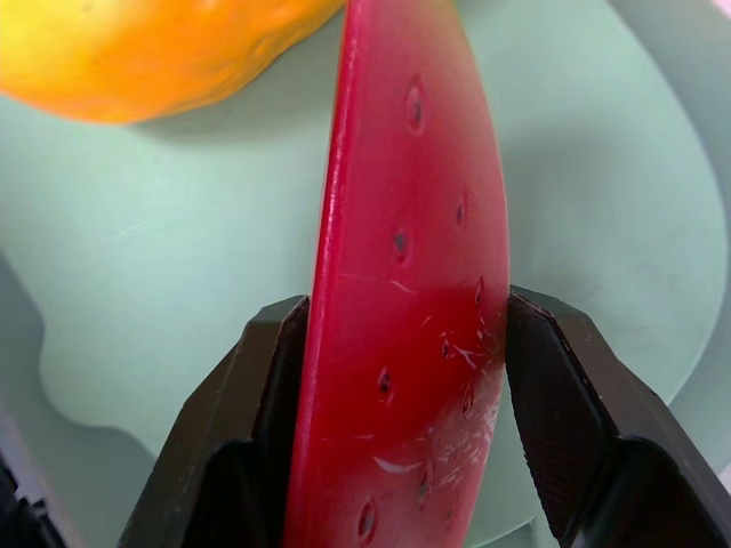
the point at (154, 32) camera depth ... 3.1 in.
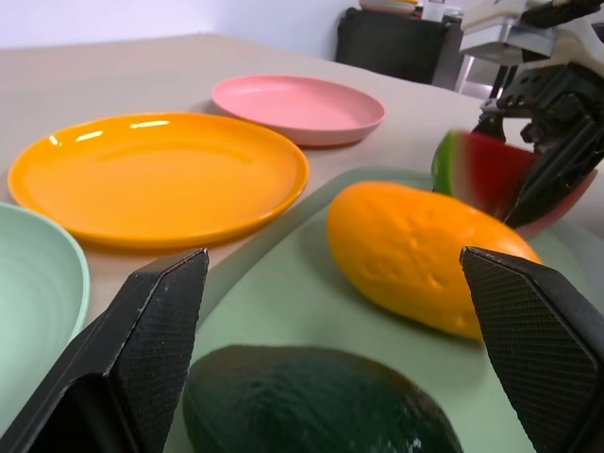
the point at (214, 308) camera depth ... 6.9 in.
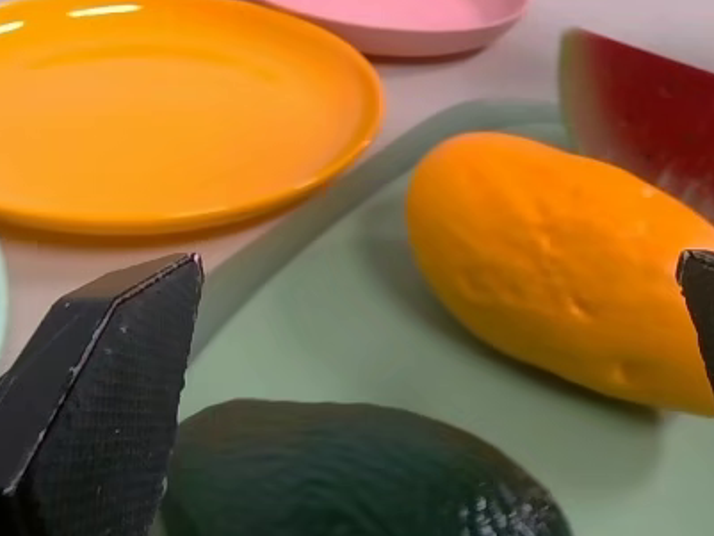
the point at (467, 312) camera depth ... 7.2 in.
